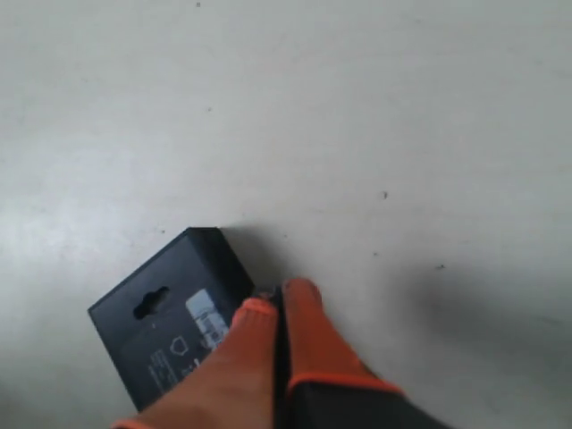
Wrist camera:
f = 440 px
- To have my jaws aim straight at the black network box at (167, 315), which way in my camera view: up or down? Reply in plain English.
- Down, in the camera frame.
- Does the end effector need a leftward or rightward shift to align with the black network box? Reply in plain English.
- Left, I think.
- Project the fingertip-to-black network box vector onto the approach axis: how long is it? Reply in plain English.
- 1.1in along the approach axis.
